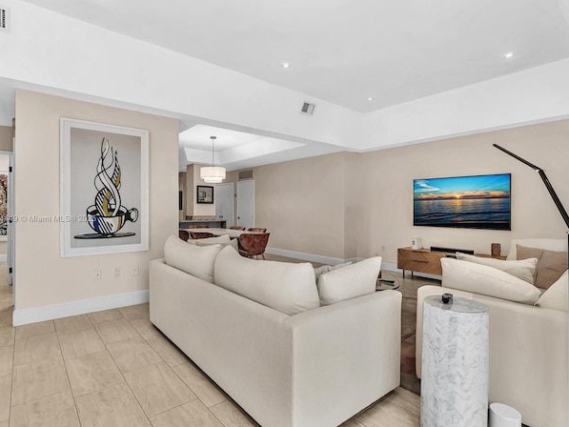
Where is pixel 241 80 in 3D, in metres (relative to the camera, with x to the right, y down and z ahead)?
(-0.60, -1.85, 4.34)

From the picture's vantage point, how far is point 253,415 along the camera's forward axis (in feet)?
5.51

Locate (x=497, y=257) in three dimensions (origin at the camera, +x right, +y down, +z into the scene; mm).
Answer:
(3046, 639, 4492)

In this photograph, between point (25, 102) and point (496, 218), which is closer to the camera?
point (25, 102)

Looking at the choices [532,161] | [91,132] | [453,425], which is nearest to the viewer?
[453,425]

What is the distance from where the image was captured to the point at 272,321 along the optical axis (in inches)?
60.9

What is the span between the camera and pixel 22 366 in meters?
2.37

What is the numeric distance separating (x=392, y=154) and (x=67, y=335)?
5794 millimetres

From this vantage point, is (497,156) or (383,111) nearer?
(497,156)

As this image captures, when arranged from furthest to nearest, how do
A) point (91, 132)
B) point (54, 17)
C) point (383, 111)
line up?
1. point (383, 111)
2. point (91, 132)
3. point (54, 17)

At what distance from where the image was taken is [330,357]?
5.18ft

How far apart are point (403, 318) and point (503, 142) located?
323 centimetres

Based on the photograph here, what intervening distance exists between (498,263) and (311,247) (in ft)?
16.8

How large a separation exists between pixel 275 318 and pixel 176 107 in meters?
3.23

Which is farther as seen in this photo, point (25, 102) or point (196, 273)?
point (25, 102)

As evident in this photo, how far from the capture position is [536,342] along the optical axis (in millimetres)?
1668

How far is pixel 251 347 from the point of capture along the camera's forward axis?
1676mm

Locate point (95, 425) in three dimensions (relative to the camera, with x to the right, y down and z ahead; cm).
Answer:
(-108, 121, 173)

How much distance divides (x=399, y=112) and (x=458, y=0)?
286 cm

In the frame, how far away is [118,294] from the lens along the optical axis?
12.5 ft

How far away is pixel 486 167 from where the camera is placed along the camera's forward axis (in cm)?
493

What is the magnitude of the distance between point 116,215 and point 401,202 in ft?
16.0

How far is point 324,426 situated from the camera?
157 centimetres
